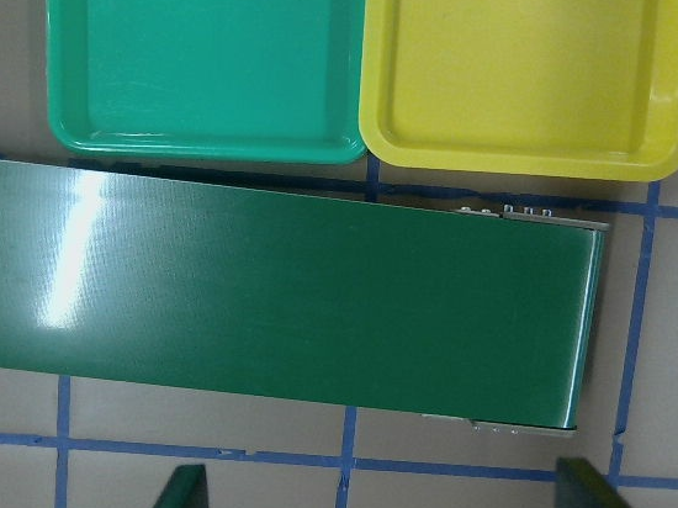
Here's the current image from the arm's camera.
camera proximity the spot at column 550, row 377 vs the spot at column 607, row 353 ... the spot at column 550, row 377
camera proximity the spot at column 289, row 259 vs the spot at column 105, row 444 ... the spot at column 289, row 259
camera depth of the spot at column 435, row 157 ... 44.5 cm
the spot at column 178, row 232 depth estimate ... 40.4 cm
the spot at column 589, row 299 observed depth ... 41.5 cm
